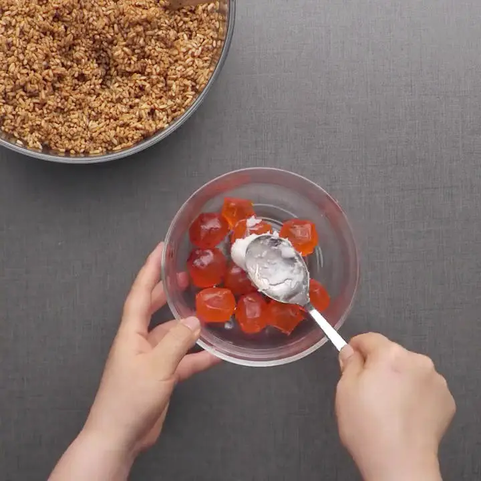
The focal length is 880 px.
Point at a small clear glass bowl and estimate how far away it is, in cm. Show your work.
Pixel: (274, 210)
Endpoints: (256, 365), (278, 170)
Size in pixels = √((278 − 256)² + (365 − 170)²) = 196 px
Physical size ≈ 15.3 cm
Distance from the camera = focal length × physical size / size in pixels = 880 × 15.3 / 196 = 68.7 cm
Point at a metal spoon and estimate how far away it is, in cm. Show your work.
Pixel: (285, 278)
Endpoints: (253, 240), (341, 347)
Size in pixels = √((341 − 253)² + (347 − 240)²) = 139 px
Physical size ≈ 10.3 cm
Distance from the camera = focal length × physical size / size in pixels = 880 × 10.3 / 139 = 65.2 cm
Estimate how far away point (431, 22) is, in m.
0.73
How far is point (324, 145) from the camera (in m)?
0.72
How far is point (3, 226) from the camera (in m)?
0.72
